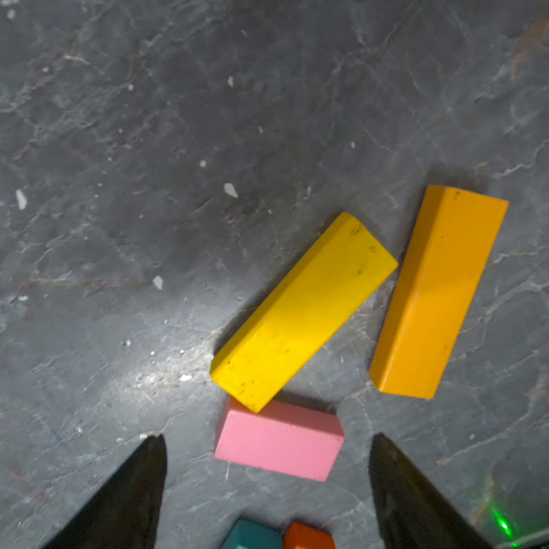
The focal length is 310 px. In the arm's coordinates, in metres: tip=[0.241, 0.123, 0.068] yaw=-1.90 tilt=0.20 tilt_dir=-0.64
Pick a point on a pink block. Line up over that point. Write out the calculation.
Pink block: pixel (289, 439)
Going straight down, the gripper lands at: (270, 364)
Gap right in the picture ≈ 0.009 m
Gap up in the picture ≈ -0.040 m
Picture right, in the arm's axes = (cos(yaw), sin(yaw)) = (cos(-1.90), sin(-1.90)) = (-0.323, -0.946)
Picture up, in the arm's axes = (-sin(yaw), cos(yaw)) = (0.946, -0.323)
Move = gap right * picture right + gap up * picture up = 0.009 * (-0.323, -0.946) + (-0.040) * (0.946, -0.323) = (-0.041, 0.004) m
New position = tip + move = (0.241, 0.123) + (-0.041, 0.004) = (0.200, 0.127) m
Distance to move = sqrt((-0.041)^2 + 0.004^2) = 0.041 m
Already lined up (within 0.02 m)? 0.041 >= 0.02, so no
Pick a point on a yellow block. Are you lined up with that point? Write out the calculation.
Yellow block: pixel (347, 264)
Going straight down, the gripper lands at: (270, 364)
Gap right in the picture ≈ 0.033 m
Gap up in the picture ≈ 0.044 m
Picture right, in the arm's axes = (cos(yaw), sin(yaw)) = (cos(-1.90), sin(-1.90)) = (-0.323, -0.946)
Picture up, in the arm's axes = (-sin(yaw), cos(yaw)) = (0.946, -0.323)
Move = gap right * picture right + gap up * picture up = 0.033 * (-0.323, -0.946) + 0.044 * (0.946, -0.323) = (0.031, -0.045) m
New position = tip + move = (0.241, 0.123) + (0.031, -0.045) = (0.272, 0.078) m
Distance to move = sqrt(0.031^2 + (-0.045)^2) = 0.055 m
Lined up (within 0.02 m)? 0.055 >= 0.02, so no
